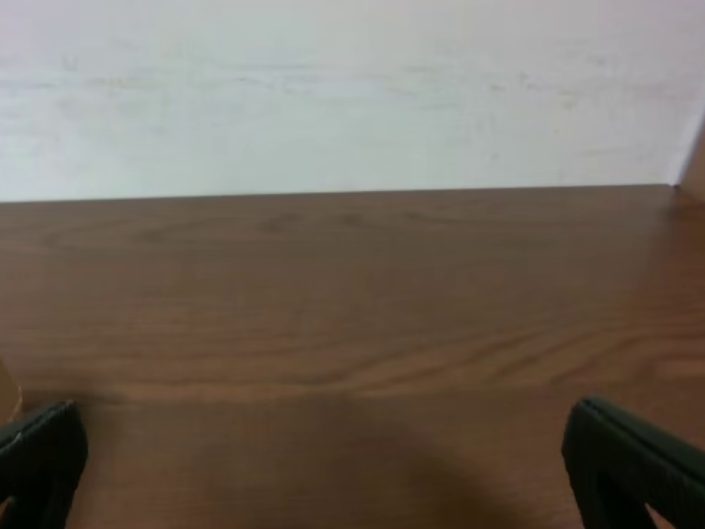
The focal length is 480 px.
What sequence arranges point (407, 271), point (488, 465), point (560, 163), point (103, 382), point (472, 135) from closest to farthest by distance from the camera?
point (488, 465) → point (103, 382) → point (407, 271) → point (472, 135) → point (560, 163)

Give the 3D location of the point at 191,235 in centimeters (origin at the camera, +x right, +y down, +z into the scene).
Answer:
(-17.7, -3.1, 51.1)

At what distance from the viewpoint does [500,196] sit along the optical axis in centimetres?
64.3

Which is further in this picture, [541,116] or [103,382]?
[541,116]

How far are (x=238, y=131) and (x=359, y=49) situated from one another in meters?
0.169

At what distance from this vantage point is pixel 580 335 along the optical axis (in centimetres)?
40.0

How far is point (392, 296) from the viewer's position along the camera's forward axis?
1.427 ft

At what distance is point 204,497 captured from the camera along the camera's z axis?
25.7 cm

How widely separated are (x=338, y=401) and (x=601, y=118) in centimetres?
53.8

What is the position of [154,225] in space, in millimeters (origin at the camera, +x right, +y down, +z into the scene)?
(-225, -44, 526)

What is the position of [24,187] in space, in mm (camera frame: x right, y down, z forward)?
(-404, -95, 551)

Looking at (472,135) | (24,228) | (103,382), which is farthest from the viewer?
(472,135)

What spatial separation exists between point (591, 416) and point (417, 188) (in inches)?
22.68

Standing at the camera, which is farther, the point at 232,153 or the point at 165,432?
the point at 232,153

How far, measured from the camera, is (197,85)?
529mm

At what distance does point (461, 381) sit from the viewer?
0.349 metres

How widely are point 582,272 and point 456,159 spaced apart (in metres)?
0.226

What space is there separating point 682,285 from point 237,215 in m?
0.463

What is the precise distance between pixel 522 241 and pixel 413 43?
0.843ft

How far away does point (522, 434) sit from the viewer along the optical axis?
31.1 centimetres

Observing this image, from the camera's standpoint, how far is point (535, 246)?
0.530 meters

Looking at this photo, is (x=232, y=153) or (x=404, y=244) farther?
(x=232, y=153)

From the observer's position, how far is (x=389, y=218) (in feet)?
1.873
